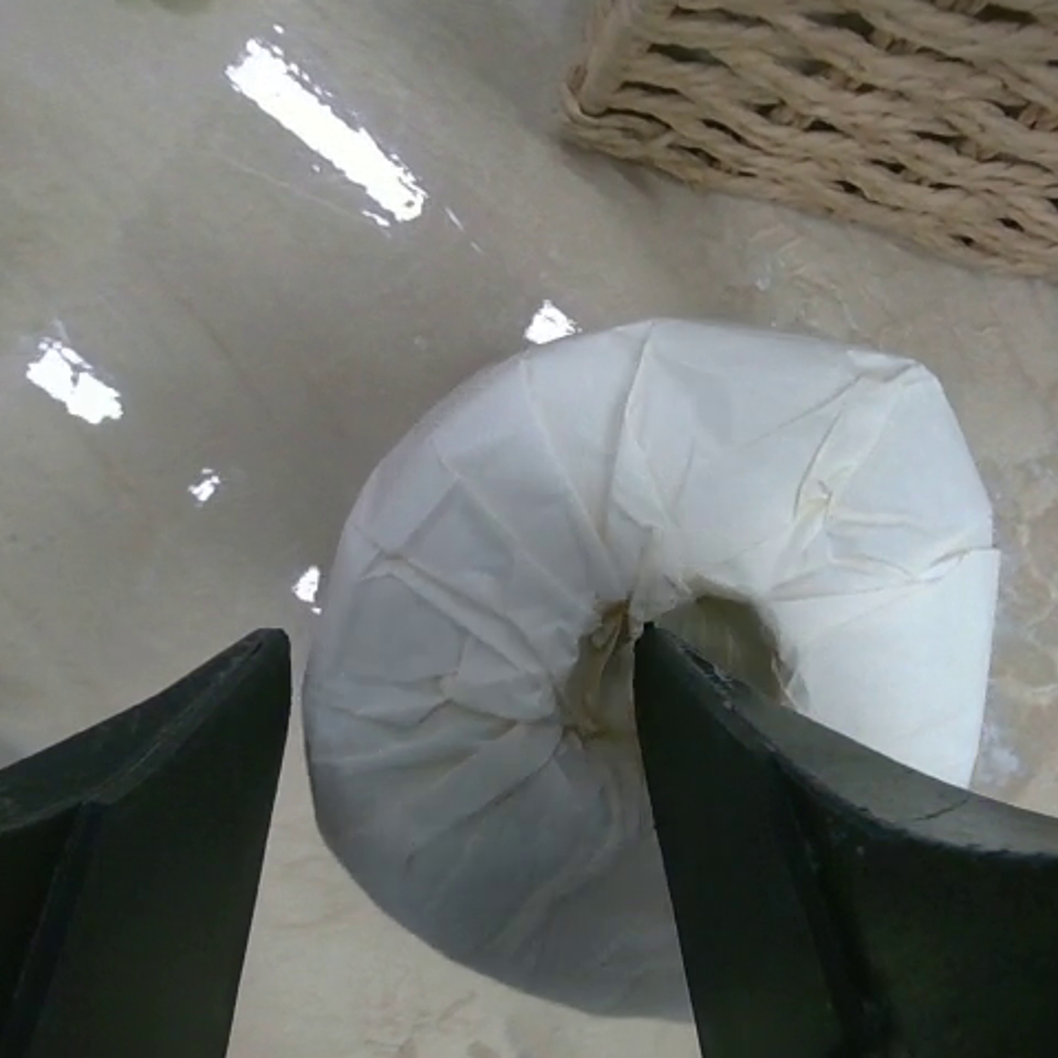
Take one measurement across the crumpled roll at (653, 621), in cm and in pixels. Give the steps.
True size: about 10.6 cm
Edges: (595, 1013), (699, 322)
Size in pixels = sqrt((699 - 595)^2 + (1013 - 322)^2) = 699 px
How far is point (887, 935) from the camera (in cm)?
6.2
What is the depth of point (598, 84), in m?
0.183
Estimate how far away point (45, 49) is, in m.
0.212
